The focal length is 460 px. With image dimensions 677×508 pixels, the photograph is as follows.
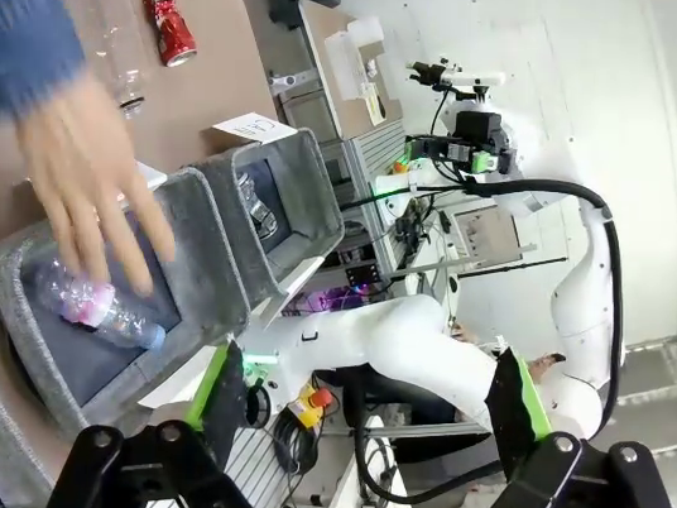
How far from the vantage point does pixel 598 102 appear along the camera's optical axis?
2065 mm

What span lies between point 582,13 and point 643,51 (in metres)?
0.386

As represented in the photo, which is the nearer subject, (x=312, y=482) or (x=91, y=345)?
(x=91, y=345)

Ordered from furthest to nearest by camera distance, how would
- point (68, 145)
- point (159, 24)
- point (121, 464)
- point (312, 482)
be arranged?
point (312, 482) > point (159, 24) > point (68, 145) > point (121, 464)

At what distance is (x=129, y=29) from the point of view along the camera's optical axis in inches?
20.81

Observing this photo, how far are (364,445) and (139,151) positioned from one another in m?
0.850

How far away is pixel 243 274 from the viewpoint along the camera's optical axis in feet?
1.935

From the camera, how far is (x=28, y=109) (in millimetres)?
241

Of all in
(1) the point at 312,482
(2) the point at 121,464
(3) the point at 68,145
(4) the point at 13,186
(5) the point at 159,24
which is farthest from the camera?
(1) the point at 312,482

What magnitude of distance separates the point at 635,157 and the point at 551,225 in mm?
631

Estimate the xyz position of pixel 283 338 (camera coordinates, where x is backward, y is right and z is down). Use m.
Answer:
(-0.821, -0.100, 0.153)

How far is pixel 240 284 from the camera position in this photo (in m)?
0.550

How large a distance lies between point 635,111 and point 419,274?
152.7cm

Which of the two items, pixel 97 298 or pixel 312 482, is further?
pixel 312 482

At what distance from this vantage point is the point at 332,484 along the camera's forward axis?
3.219 ft

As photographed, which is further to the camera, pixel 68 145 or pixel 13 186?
pixel 13 186

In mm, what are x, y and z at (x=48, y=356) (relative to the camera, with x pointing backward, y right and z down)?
(-309, -230, 83)

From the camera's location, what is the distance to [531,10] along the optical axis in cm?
202.4

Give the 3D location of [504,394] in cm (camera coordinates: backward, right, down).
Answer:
(-13.1, 5.1, 4.3)

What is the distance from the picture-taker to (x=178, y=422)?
4.05 inches

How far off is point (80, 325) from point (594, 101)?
2475 millimetres

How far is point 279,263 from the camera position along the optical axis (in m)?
0.734

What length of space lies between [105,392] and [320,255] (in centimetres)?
40.1
